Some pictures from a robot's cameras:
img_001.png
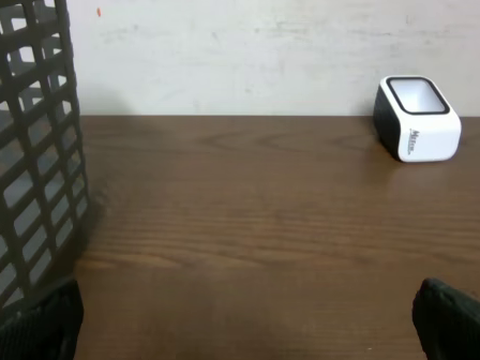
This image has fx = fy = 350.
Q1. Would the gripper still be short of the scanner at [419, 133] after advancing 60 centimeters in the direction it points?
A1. no

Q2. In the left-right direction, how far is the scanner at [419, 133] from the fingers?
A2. 22.4 centimeters right

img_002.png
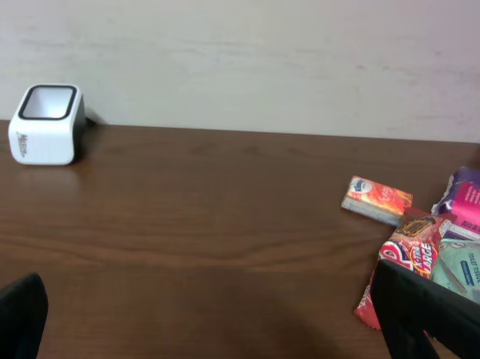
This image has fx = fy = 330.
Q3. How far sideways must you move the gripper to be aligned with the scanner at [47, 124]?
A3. 20.6 centimeters left

